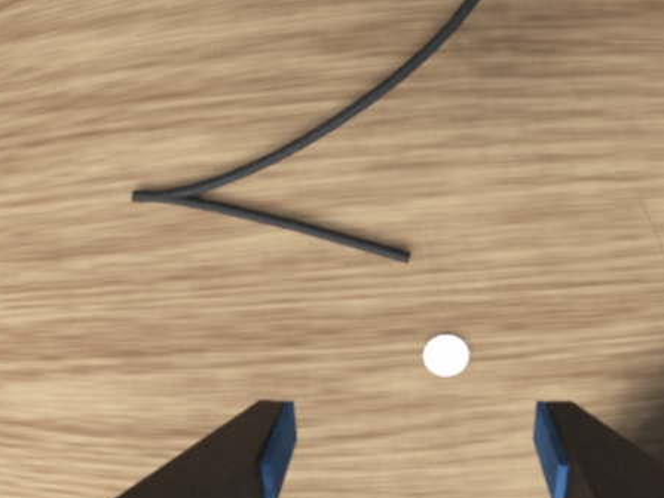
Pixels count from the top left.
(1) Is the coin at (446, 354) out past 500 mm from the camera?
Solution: Nope.
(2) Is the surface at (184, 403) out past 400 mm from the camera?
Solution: Nope.
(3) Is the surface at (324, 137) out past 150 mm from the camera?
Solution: Yep.
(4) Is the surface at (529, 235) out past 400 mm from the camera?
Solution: Nope.
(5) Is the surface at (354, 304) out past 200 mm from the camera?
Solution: Yep.
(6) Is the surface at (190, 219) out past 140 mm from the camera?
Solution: Yep.
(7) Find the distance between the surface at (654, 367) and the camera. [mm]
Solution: 245 mm.
